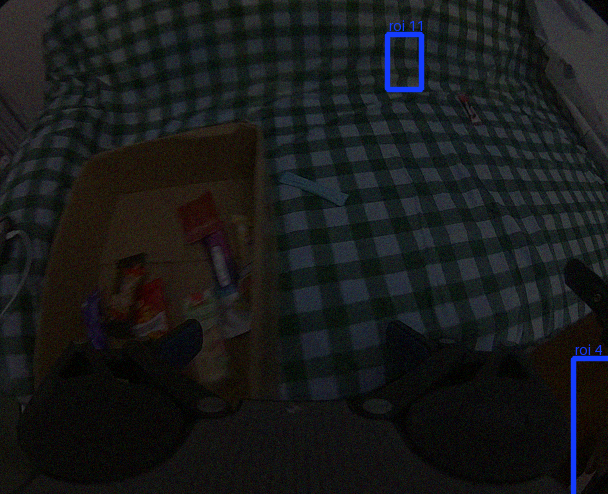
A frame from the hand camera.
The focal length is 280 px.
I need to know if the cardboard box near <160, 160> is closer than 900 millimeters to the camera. Yep
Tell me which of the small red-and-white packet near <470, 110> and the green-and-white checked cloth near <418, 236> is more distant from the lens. The small red-and-white packet
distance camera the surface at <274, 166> Approximately 454 millimeters
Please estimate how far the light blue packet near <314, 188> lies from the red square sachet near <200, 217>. Approximately 175 millimeters
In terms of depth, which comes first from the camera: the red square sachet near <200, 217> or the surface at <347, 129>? The red square sachet near <200, 217>
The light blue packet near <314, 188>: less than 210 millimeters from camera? Nope
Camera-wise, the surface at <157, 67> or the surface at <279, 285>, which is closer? The surface at <279, 285>
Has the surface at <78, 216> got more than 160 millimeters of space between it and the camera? Yep
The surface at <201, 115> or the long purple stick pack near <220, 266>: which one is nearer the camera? The long purple stick pack near <220, 266>
